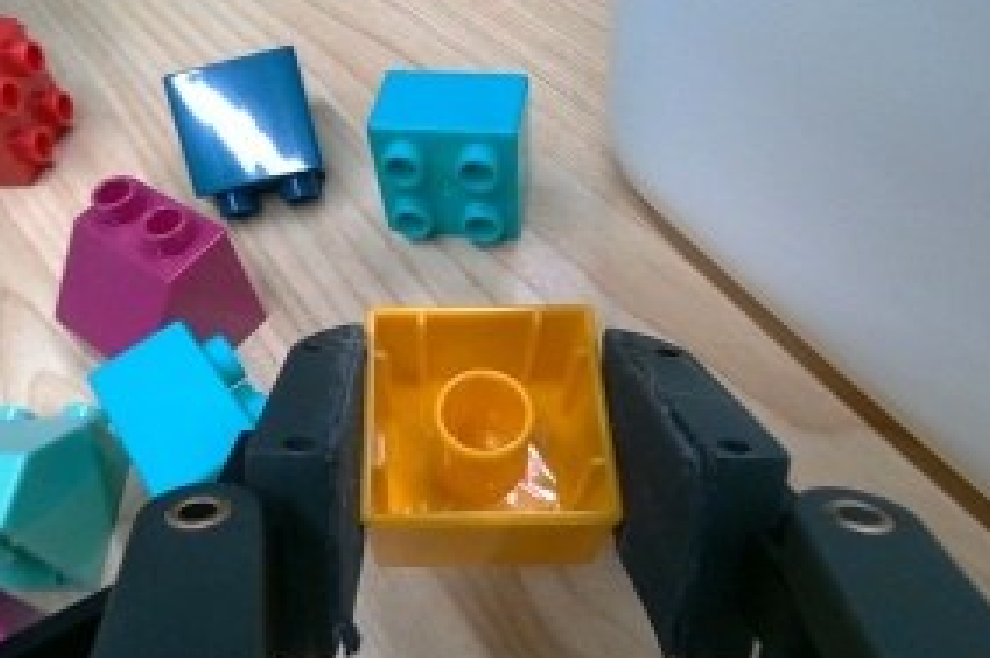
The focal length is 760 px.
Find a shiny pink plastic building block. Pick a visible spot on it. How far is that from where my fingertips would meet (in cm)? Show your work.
Where the fingertips would meet: pixel (481, 411), depth: about 11.2 cm
Shiny pink plastic building block: pixel (152, 271), depth: about 14.7 cm
Forward = object depth - fingertip depth = 14.7 - 11.2 = 3.5 cm
Right of the fingertips: about -6.1 cm
Down from the fingertips: about -2.5 cm
Distance = sqrt(forward^2 + right^2 + down^2) = sqrt(3.5^2 + (-6.1)^2 + (-2.5)^2) = 7.5 cm
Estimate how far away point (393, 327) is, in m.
0.11
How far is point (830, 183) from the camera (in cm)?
11.4
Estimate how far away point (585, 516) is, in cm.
9.4
